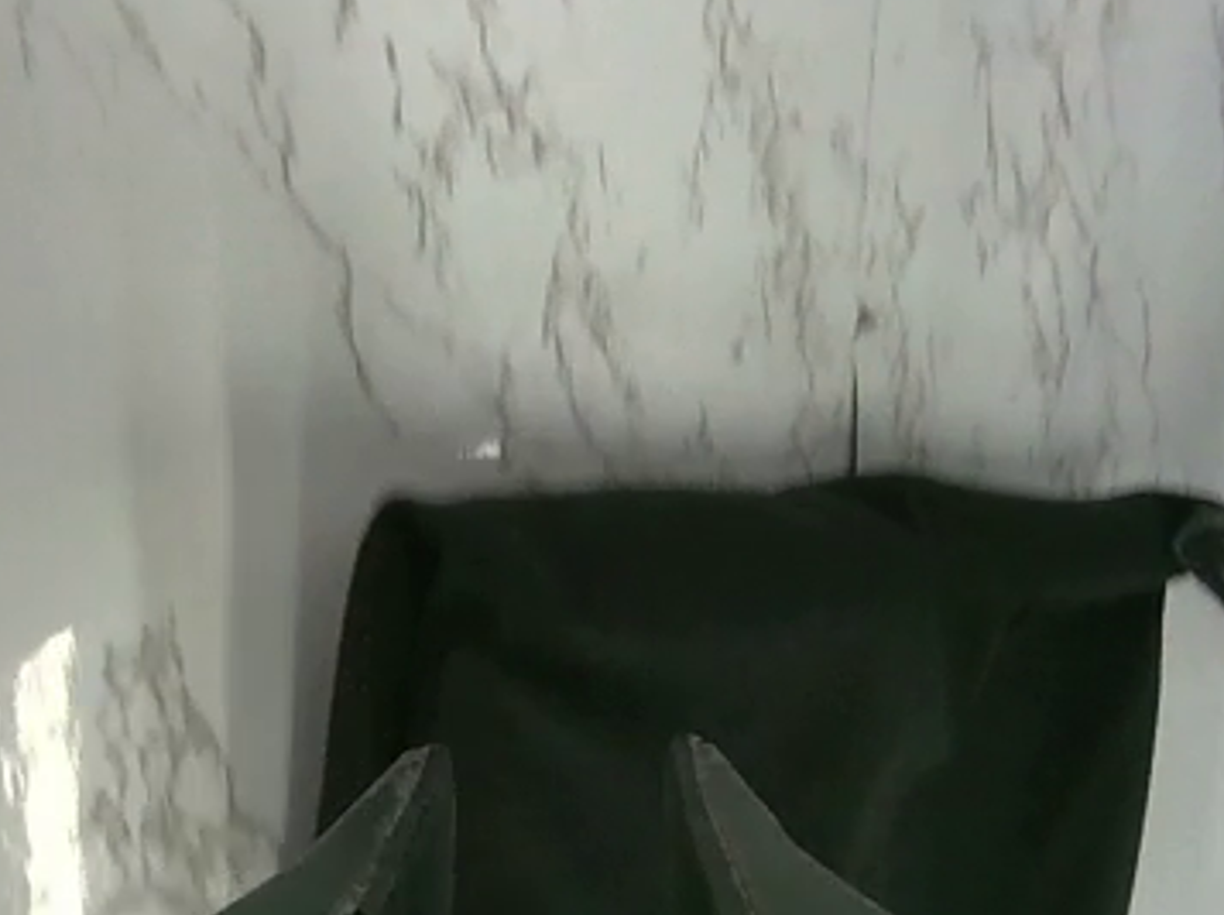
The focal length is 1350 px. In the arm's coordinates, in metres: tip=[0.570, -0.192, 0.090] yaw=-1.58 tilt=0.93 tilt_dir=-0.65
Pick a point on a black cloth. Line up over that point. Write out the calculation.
Black cloth: at (917, 663)
Spot straight below the gripper: (260, 659)
Offset right in the image: about 0.131 m
Offset up in the image: about -0.015 m
Image right, in the arm's axes = (cos(yaw), sin(yaw)) = (cos(-1.58), sin(-1.58)) = (-0.009, -1.000)
Image up, in the arm's axes = (-sin(yaw), cos(yaw)) = (1.000, -0.009)
Move = offset right * image right + offset up * image up = 0.131 * (-0.009, -1.000) + (-0.015) * (1.000, -0.009) = (-0.016, -0.131) m
Target = tip + move = (0.570, -0.192) + (-0.016, -0.131) = (0.554, -0.323) m
Length of the move = sqrt((-0.016)^2 + (-0.131)^2) = 0.132 m
Lined up before moving (within 0.02 m)? 0.132 >= 0.02, so no
